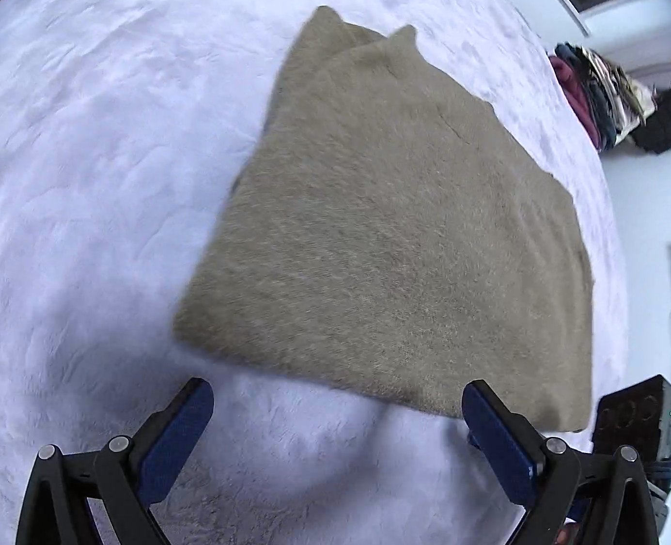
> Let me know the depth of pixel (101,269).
3.4 in
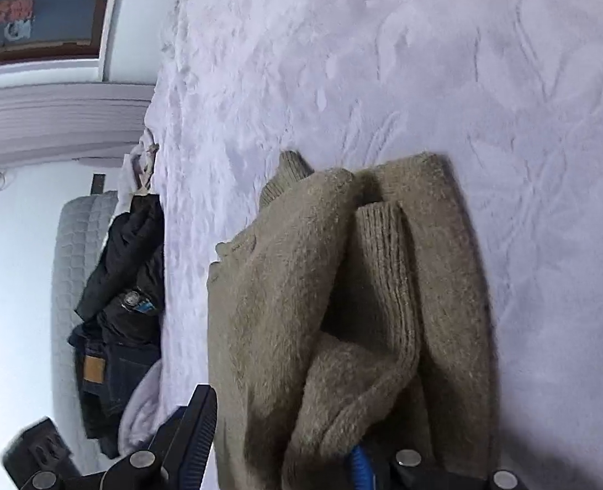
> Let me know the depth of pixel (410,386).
3.9 in
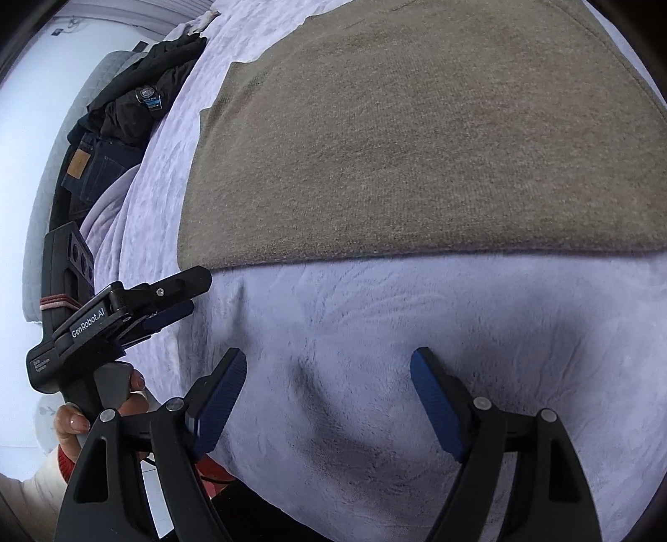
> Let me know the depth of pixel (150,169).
18.3 in
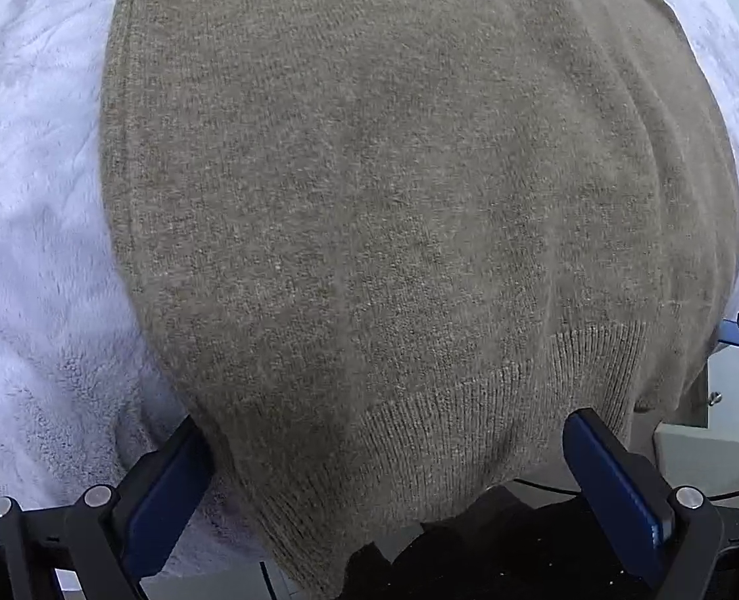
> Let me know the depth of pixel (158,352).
4.0 in
